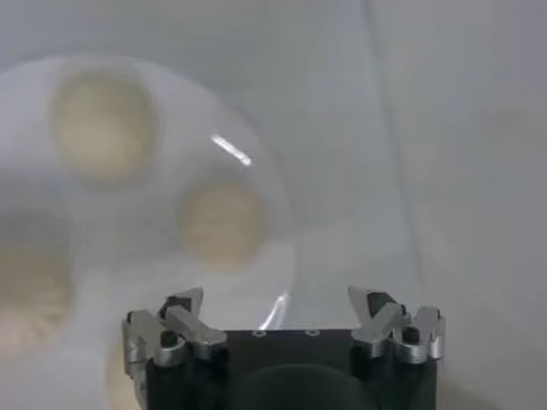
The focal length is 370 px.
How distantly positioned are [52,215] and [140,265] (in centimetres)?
8.3

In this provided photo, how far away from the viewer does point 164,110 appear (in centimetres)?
34.4

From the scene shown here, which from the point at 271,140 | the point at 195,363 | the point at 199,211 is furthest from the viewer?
the point at 271,140

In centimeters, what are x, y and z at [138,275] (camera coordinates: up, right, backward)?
(-6.3, -12.1, -32.3)

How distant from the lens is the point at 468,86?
15.87 inches

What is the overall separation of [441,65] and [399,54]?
0.189 feet

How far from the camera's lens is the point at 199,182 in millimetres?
362

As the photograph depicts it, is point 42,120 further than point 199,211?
No

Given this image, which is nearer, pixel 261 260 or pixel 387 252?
pixel 261 260

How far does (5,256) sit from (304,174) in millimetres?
298

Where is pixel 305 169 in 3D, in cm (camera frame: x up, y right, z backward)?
(4.0, 3.7, -43.0)

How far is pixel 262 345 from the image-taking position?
154 mm

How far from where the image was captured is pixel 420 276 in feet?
1.582

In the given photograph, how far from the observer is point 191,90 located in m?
0.382

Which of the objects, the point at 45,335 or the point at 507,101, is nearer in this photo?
the point at 45,335

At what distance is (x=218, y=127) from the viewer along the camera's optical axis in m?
0.379

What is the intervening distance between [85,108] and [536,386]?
54.1 cm

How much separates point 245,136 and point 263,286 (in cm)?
16.1

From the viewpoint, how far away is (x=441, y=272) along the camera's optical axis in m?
0.469

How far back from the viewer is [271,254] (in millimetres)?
388

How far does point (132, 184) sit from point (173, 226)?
5.4 centimetres

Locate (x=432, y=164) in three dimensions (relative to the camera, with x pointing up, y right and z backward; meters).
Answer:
(0.049, 0.193, -0.453)

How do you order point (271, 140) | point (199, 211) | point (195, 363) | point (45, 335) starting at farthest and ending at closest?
point (271, 140) > point (199, 211) > point (45, 335) > point (195, 363)
